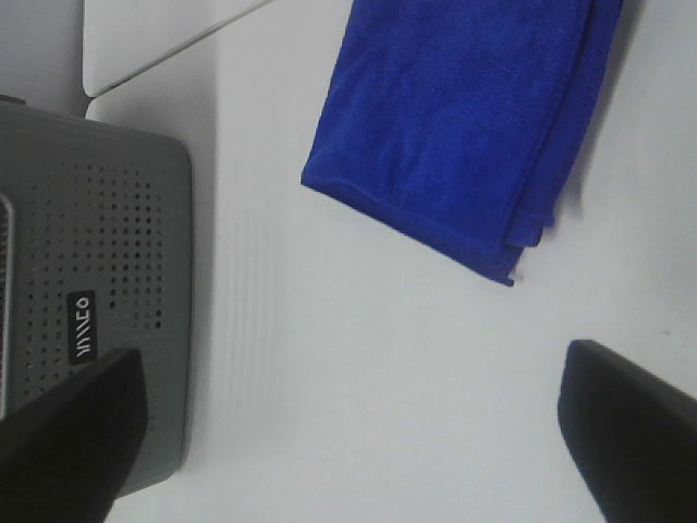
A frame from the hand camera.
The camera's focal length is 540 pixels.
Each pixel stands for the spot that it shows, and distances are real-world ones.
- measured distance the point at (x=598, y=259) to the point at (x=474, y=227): 7 cm
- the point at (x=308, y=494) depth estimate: 42 cm
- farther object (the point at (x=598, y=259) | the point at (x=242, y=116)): the point at (x=242, y=116)
